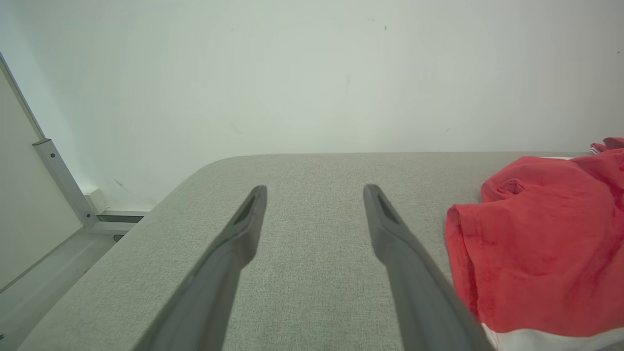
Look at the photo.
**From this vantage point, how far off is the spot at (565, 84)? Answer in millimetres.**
It's about 566 mm away.

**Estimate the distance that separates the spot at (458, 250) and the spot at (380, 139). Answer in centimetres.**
roughly 47.7 cm

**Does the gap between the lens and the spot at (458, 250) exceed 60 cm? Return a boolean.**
False

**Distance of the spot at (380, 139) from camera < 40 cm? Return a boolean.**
False

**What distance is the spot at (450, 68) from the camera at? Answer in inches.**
I'd estimate 22.8 in.

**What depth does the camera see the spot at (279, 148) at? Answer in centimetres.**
Estimated at 70.7 cm.

